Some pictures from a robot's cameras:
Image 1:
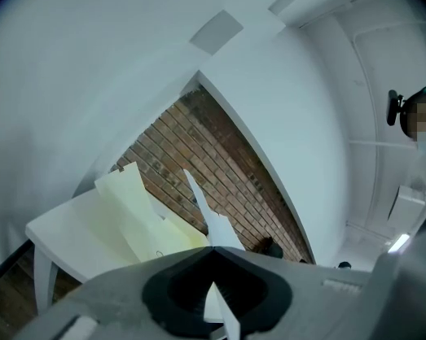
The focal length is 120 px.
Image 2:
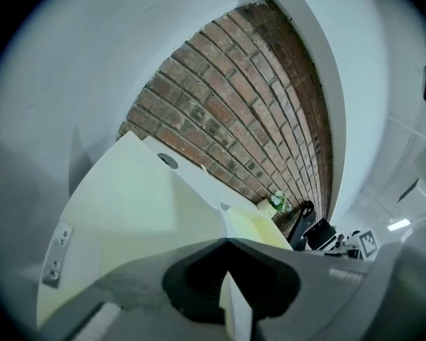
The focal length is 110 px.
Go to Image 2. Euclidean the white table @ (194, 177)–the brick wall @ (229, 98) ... 28.7 cm
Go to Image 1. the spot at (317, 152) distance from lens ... 90.7 cm
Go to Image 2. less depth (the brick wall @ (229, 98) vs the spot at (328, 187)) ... the brick wall @ (229, 98)
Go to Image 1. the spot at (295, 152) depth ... 81.6 cm
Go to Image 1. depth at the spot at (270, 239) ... 98.4 cm
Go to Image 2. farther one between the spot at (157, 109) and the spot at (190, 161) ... the spot at (190, 161)
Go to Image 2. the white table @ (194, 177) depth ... 36.4 cm
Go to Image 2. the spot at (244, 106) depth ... 36.8 cm
